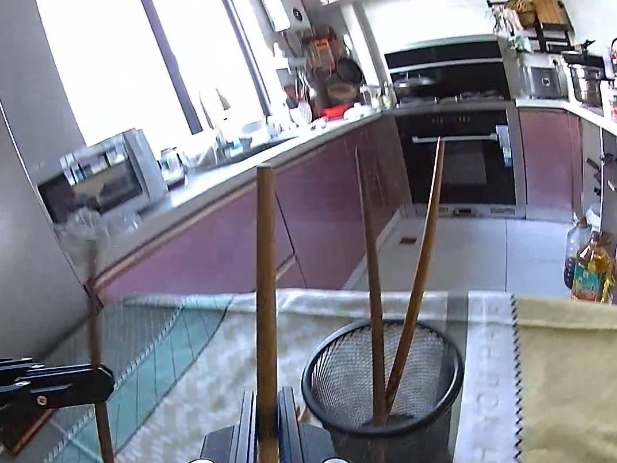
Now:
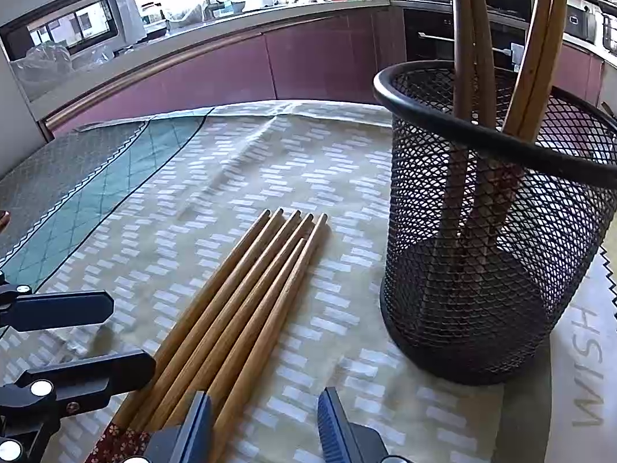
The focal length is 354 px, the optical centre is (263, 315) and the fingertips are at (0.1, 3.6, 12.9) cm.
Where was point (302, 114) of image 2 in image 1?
[296, 310]
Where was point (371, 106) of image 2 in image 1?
[348, 294]
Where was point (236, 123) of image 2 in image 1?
[249, 318]
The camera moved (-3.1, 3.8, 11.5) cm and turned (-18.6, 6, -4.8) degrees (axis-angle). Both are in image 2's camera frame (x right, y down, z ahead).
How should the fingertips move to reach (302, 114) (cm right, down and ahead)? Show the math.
In image 1: (296, 310)
Lens distortion: too large to triangulate
Depth by eye ~ 26.8 cm
Right of the camera ~ 3.4 cm
Down from the camera ~ -17.2 cm
Offset = (right, down, depth) - fingertips = (3.4, -17.2, 26.8) - (0.1, 3.6, 12.9) = (3.3, -20.8, 13.9) cm
Is that point where the fingertips would close? no
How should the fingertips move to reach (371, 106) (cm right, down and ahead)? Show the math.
In image 1: (348, 294)
Lens distortion: too large to triangulate
Depth by eye ~ 25.3 cm
Right of the camera ~ 9.2 cm
Down from the camera ~ -17.8 cm
Offset = (right, down, depth) - fingertips = (9.2, -17.8, 25.3) - (0.1, 3.6, 12.9) = (9.1, -21.4, 12.4) cm
Is that point where the fingertips would close? no
